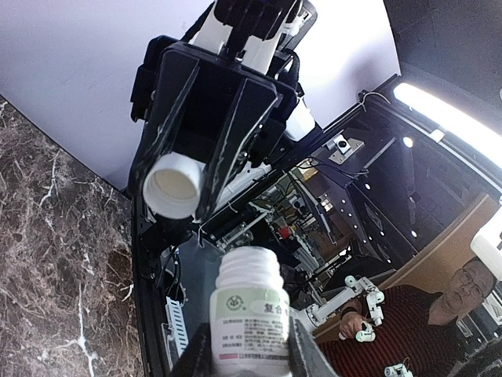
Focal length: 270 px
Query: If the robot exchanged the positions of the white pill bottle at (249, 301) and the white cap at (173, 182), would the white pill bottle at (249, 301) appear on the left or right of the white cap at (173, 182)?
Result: Left.
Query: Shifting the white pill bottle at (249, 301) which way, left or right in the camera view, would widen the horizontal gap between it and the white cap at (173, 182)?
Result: Right.
